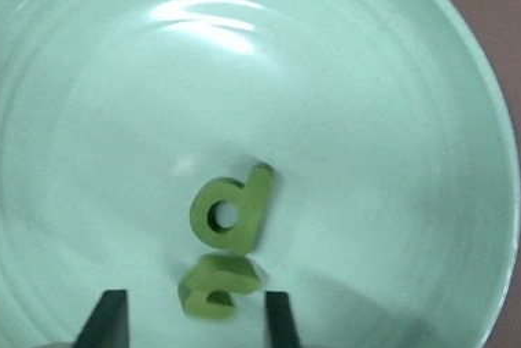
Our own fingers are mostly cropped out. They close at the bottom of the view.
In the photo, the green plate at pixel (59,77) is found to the left of the gripper.
